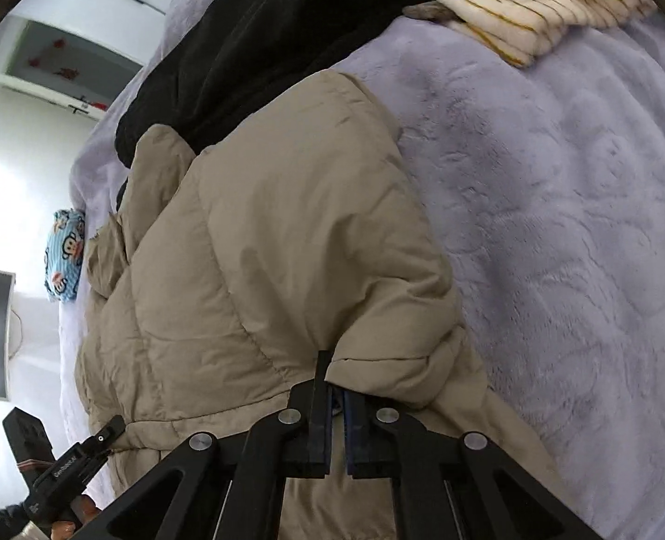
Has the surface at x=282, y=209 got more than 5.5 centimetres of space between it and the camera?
Yes.
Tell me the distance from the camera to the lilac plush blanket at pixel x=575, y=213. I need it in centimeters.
It's roughly 8.9 centimetres from the lens.
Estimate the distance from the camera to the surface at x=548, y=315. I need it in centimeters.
It's roughly 9.2 centimetres from the lens.
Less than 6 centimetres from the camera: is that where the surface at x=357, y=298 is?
No.
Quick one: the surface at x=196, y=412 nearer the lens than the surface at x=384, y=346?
No.
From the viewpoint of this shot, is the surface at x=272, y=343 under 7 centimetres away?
No.
